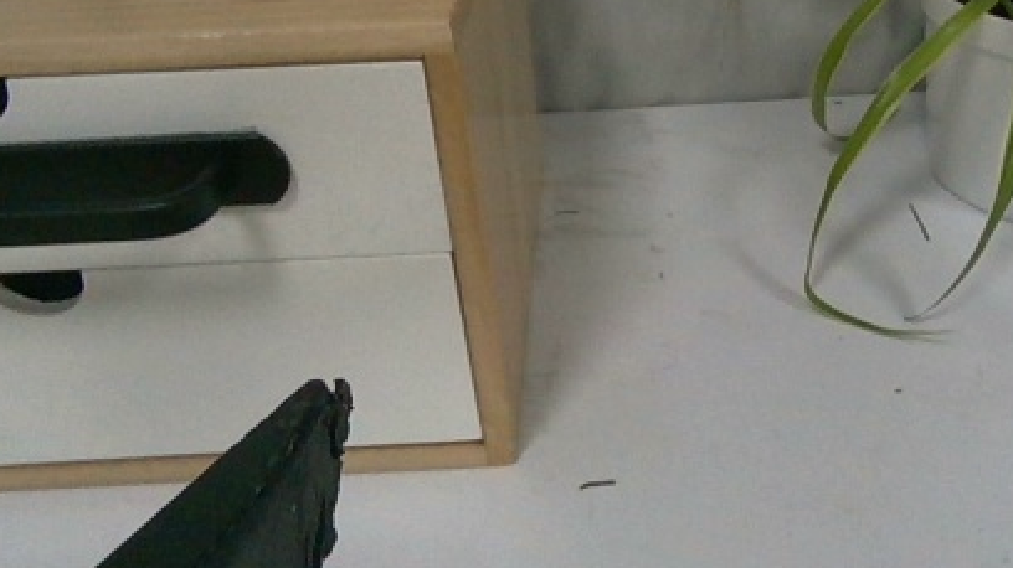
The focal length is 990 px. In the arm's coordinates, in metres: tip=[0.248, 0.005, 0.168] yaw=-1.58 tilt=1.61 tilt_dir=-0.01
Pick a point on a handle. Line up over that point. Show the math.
Handle: at (95, 189)
Spot straight below the gripper: below the picture
Offset right in the picture ≈ -0.189 m
Offset up in the picture ≈ 0.209 m
Picture right, in the arm's axes = (cos(yaw), sin(yaw)) = (cos(-1.58), sin(-1.58)) = (-0.009, -1.000)
Picture up, in the arm's axes = (-sin(yaw), cos(yaw)) = (1.000, -0.009)
Move = offset right × picture right + offset up × picture up = -0.189 × (-0.009, -1.000) + 0.209 × (1.000, -0.009) = (0.211, 0.187) m
New position = tip + move = (0.248, 0.005) + (0.211, 0.187) = (0.459, 0.192) m
Length of the move = √(0.211² + 0.187²) = 0.282 m
Lined up to begin with (within 0.02 m)? 0.282 ≥ 0.02, so no
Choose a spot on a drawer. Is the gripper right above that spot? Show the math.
Drawer: at (172, 360)
Spot straight below the gripper: below the picture
Offset right in the picture ≈ -0.197 m
Offset up in the picture ≈ 0.236 m
Picture right, in the arm's axes = (cos(yaw), sin(yaw)) = (cos(-1.58), sin(-1.58)) = (-0.009, -1.000)
Picture up, in the arm's axes = (-sin(yaw), cos(yaw)) = (1.000, -0.009)
Move = offset right × picture right + offset up × picture up = -0.197 × (-0.009, -1.000) + 0.236 × (1.000, -0.009) = (0.238, 0.195) m
New position = tip + move = (0.248, 0.005) + (0.238, 0.195) = (0.486, 0.200) m
Length of the move = √(0.238² + 0.195²) = 0.308 m
Lined up (within 0.02 m)? 0.308 ≥ 0.02, so no
